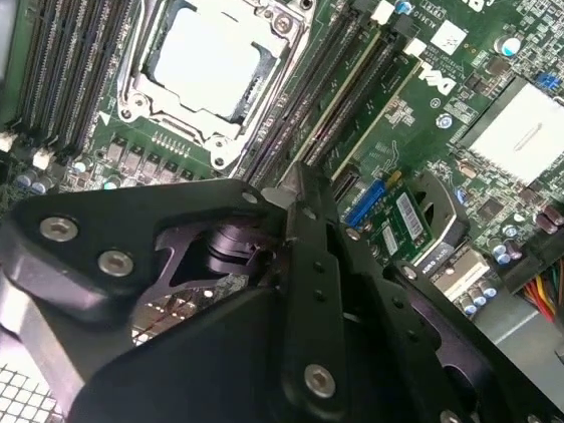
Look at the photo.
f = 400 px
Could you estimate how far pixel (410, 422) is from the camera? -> Roughly 6.8 cm from the viewpoint.
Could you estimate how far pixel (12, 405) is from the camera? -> Roughly 18.9 cm from the viewpoint.
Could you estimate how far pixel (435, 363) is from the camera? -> Roughly 8.2 cm from the viewpoint.
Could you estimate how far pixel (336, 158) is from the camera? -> Roughly 20.2 cm from the viewpoint.
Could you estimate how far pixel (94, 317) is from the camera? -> Roughly 7.0 cm from the viewpoint.
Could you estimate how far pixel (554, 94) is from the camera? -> Roughly 19.9 cm from the viewpoint.
